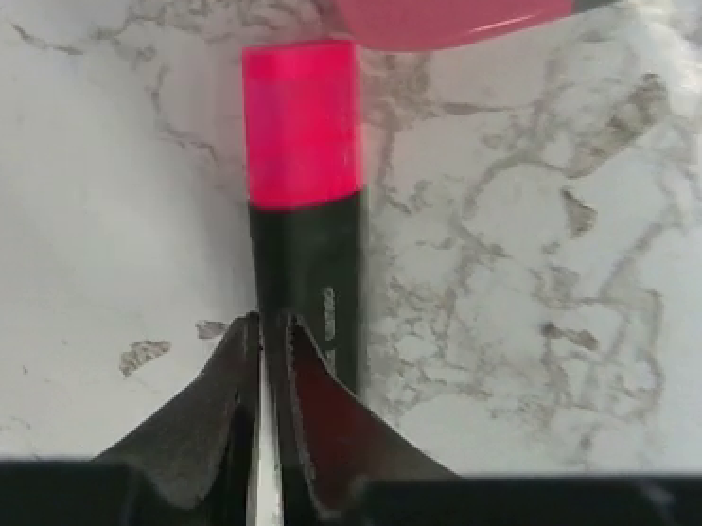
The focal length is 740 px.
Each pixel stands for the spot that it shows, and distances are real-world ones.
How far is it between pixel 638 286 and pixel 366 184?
67 mm

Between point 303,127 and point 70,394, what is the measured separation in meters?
0.10

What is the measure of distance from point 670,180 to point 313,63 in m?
0.08

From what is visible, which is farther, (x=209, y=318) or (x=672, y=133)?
(x=209, y=318)

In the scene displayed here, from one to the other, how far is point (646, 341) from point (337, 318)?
74 mm

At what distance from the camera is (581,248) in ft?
0.58

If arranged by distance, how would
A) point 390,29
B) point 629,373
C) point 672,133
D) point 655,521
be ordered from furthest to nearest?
point 629,373 > point 672,133 > point 390,29 > point 655,521

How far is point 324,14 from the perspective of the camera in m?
0.16

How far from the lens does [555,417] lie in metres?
0.19

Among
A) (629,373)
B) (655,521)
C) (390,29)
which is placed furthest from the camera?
(629,373)

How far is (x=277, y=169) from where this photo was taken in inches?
6.20

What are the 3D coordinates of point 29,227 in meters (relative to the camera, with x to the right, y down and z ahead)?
(-0.082, -0.009, 0.181)

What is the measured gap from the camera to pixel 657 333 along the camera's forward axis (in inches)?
7.18

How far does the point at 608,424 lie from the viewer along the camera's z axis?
7.54 inches

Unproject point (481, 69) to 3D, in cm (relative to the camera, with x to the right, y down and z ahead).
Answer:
(2.8, -4.2, 16.3)

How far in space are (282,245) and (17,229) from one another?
7.2 cm

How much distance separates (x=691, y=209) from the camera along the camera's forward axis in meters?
0.17

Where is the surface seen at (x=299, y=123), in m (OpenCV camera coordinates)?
(-0.011, -0.029, 0.153)

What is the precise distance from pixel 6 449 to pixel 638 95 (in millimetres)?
188

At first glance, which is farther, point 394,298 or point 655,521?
point 394,298

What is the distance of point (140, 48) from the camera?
0.17 m

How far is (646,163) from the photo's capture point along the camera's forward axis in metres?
0.17

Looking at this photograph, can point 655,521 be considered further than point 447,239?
No
